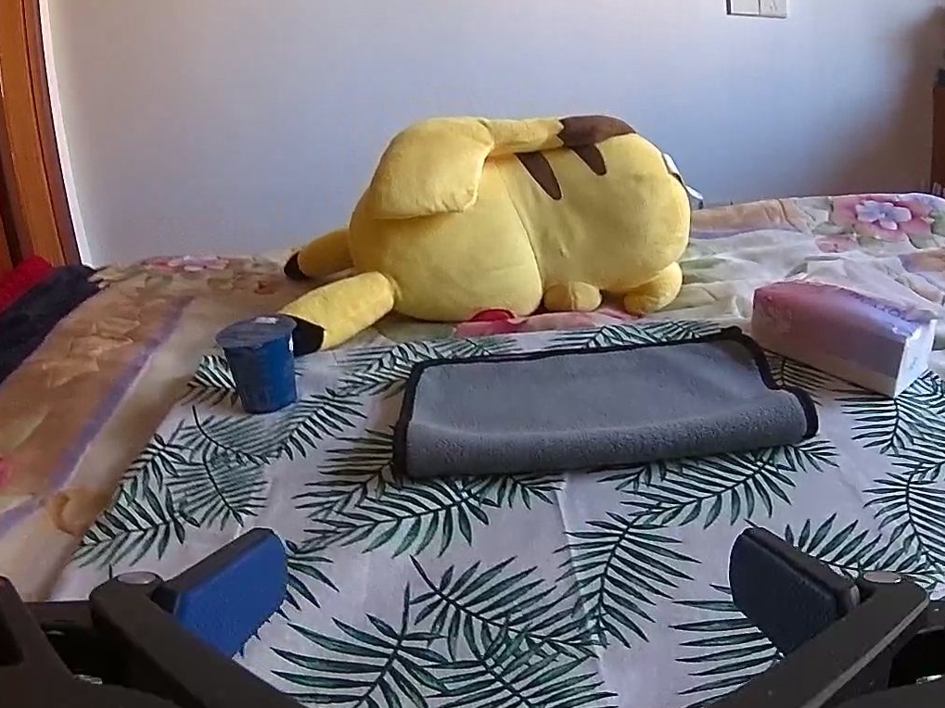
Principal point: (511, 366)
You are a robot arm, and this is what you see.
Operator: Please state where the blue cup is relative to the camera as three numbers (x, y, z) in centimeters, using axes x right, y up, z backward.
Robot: (-19.4, 0.8, -49.9)
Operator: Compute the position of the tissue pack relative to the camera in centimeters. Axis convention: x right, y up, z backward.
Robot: (26.1, 3.1, -50.7)
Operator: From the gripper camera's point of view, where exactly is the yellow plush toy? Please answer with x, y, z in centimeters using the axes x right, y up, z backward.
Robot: (0.2, 14.2, -69.0)
